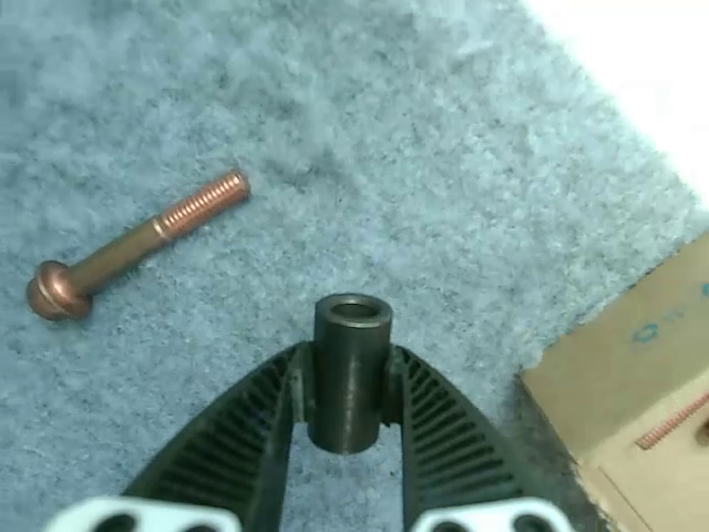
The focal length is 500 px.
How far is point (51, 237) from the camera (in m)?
0.160
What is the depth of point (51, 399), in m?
0.174
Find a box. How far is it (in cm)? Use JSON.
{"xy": [622, 387], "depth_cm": 13.6}
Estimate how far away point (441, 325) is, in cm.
17.0
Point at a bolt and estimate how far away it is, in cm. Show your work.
Location: (60, 293)
Endpoints: (30, 306), (215, 215)
Size in pixels = sqrt((215 - 30)**2 + (306 - 215)**2) = 206 px
True size ~ 6.1 cm
Depth = focal length * true size / size in pixels = 500 * 6.1 / 206 = 14.8 cm
